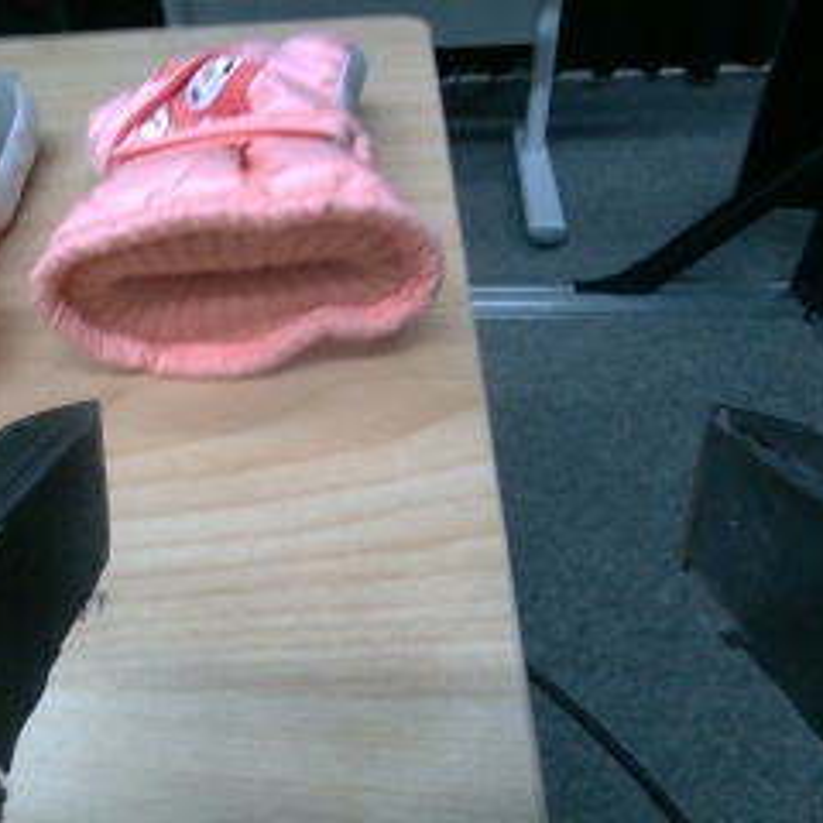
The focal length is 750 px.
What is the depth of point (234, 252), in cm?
17.7
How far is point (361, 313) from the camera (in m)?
0.192
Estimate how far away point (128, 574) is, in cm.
15.7
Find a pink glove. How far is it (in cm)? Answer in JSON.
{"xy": [238, 248], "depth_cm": 17.7}
